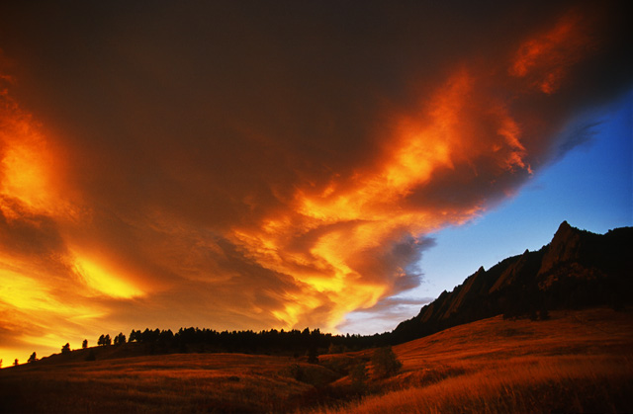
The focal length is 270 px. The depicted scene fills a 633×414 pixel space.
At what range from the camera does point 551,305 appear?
258 feet

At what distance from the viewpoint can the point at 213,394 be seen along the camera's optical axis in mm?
25531

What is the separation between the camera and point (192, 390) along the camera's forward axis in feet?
86.9

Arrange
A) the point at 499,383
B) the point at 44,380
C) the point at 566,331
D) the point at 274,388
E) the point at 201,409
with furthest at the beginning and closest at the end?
the point at 566,331, the point at 274,388, the point at 44,380, the point at 201,409, the point at 499,383

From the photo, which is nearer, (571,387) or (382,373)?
(571,387)

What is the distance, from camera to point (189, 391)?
25953mm

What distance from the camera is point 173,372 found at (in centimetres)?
3797

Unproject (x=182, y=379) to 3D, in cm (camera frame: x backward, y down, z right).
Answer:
(-3156, 2008, -1555)

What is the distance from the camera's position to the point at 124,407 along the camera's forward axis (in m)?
18.7

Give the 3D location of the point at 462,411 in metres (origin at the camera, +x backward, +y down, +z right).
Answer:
(-7.33, 5.52, 3.93)

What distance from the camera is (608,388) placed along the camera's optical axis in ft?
20.8

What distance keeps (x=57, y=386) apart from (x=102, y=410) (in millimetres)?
8907

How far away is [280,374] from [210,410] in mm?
28490

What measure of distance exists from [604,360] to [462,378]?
5.94m

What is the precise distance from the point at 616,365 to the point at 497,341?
6628 cm

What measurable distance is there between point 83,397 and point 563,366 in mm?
28864

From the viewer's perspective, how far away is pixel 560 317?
69625mm

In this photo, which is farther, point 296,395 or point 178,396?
point 296,395

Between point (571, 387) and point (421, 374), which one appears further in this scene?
point (421, 374)

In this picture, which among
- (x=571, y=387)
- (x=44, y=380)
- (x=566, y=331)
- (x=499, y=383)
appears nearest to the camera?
(x=571, y=387)

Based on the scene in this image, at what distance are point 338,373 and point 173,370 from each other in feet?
108

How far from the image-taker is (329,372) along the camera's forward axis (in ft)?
184

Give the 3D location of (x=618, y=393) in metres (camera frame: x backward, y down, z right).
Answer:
(-5.97, 4.10, 6.63)
